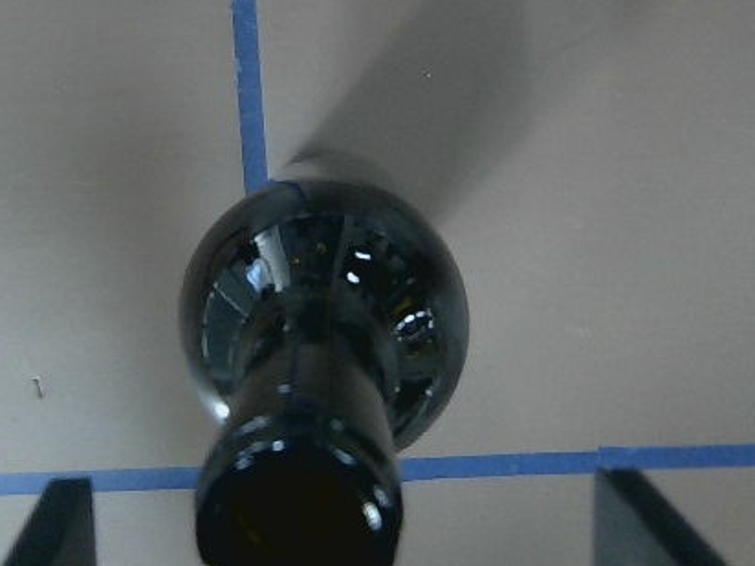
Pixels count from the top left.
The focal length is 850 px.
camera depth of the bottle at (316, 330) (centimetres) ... 17
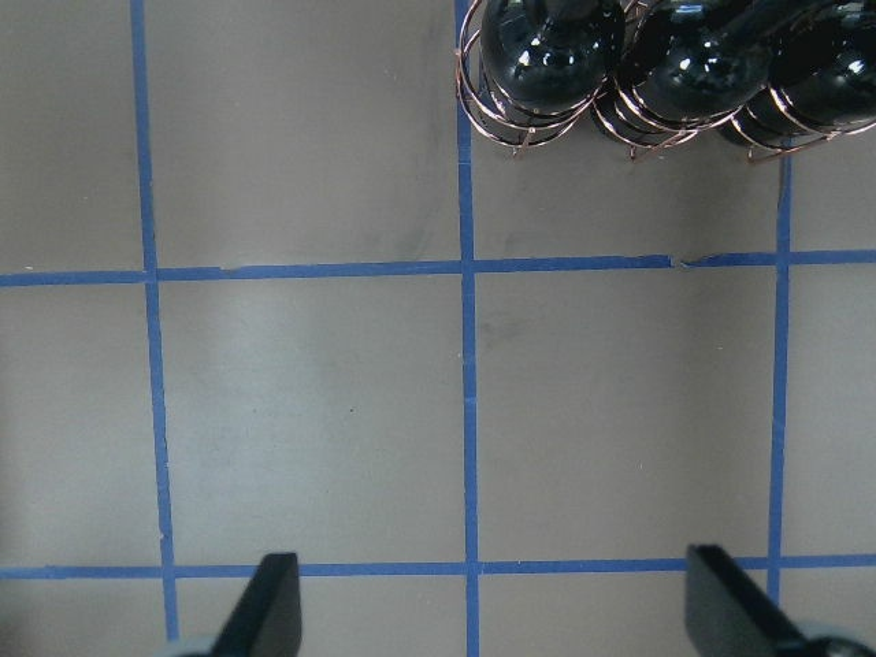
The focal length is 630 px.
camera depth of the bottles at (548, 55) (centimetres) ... 29
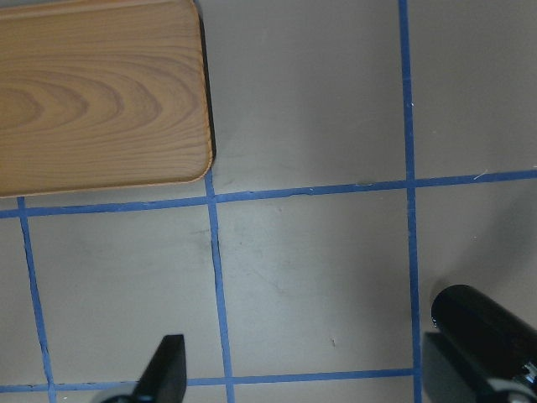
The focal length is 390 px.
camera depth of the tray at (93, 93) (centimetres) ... 47
